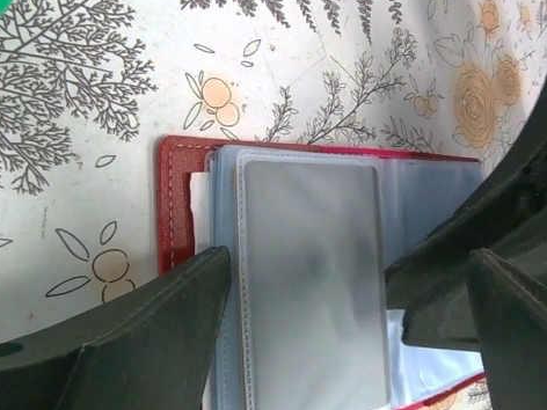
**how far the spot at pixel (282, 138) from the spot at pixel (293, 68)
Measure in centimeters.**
3 cm

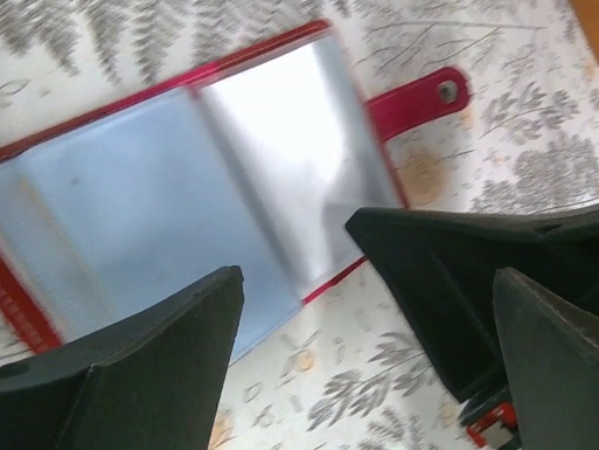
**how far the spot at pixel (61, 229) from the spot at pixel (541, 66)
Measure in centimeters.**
29 cm

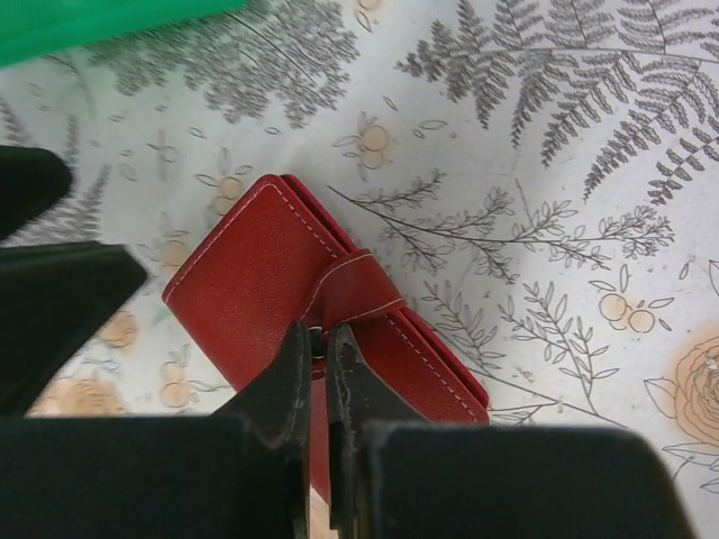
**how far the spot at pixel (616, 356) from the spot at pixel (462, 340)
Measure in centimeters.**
5 cm

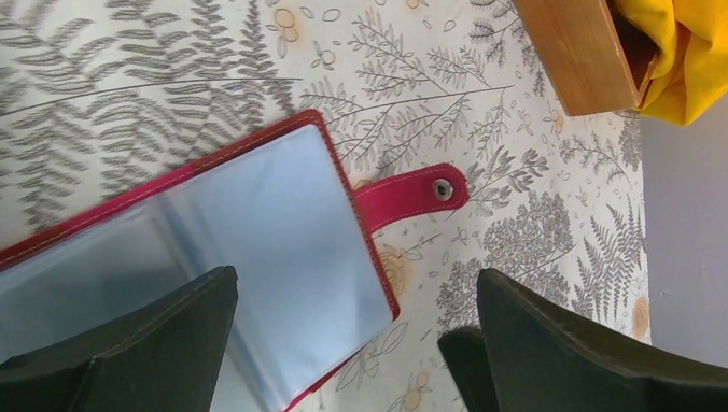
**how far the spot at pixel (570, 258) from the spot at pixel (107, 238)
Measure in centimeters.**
30 cm

